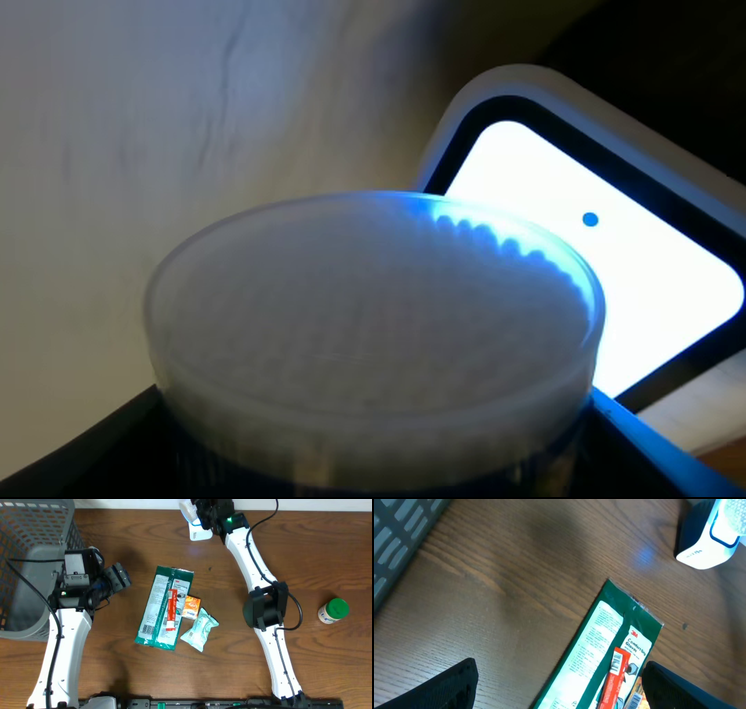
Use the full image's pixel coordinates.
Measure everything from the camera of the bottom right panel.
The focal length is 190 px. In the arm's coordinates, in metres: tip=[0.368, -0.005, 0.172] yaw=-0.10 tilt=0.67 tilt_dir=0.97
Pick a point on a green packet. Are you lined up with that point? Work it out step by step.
Green packet: at (600, 644)
Where the gripper would land, going straight down: (513, 643)
Gap right in the image ≈ 0.130 m
Gap up in the image ≈ -0.003 m
Image right, in the arm's axes = (cos(yaw), sin(yaw)) = (cos(-0.10), sin(-0.10)) = (0.995, -0.100)
Image up, in the arm's axes = (-sin(yaw), cos(yaw)) = (0.100, 0.995)
Move = gap right · image right + gap up · image up = 0.130 · (0.995, -0.100) + (-0.003) · (0.100, 0.995) = (0.129, -0.016) m
Target = tip + move = (0.368, -0.005) + (0.129, -0.016) = (0.497, -0.021) m
Length of the move = √(0.129² + (-0.016)²) = 0.130 m
Lined up (within 0.02 m)? 0.130 ≥ 0.02, so no
